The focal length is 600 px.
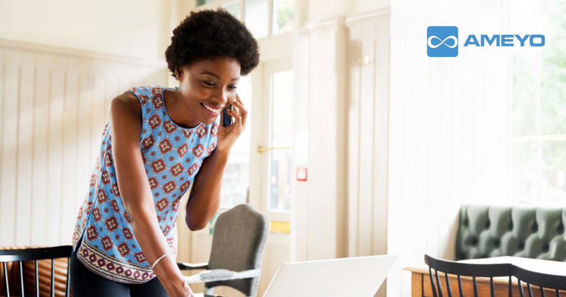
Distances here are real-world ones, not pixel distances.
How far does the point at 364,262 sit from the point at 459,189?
9.62 ft

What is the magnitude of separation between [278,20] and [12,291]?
109 inches

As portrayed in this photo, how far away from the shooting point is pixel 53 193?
4758 mm

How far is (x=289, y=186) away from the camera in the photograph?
457 centimetres

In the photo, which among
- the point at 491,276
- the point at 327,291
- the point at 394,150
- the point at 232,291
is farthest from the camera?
the point at 232,291

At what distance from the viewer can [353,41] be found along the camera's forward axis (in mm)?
3729

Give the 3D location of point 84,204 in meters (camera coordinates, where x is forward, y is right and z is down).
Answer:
(1.42, -0.48, 0.13)

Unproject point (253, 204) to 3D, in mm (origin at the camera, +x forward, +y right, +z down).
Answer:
(4785, -241, 449)

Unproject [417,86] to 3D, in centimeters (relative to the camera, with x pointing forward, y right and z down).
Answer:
(371, 84, -38)

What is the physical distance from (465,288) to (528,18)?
6.83 ft

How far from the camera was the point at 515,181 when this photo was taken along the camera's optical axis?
415cm

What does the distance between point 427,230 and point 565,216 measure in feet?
2.65

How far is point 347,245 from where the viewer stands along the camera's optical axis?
12.3 ft

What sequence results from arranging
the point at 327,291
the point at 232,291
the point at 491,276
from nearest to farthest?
the point at 327,291
the point at 491,276
the point at 232,291

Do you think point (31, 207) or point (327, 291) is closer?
point (327, 291)

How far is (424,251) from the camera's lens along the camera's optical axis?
375 centimetres

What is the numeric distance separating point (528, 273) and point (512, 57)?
2.48 m

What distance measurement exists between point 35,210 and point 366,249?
8.77 feet

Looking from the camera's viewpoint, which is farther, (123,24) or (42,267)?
(123,24)

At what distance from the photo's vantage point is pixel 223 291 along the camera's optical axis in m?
4.86

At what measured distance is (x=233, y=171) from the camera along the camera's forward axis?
503 centimetres

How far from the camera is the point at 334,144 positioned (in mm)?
3758

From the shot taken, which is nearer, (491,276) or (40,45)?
(491,276)
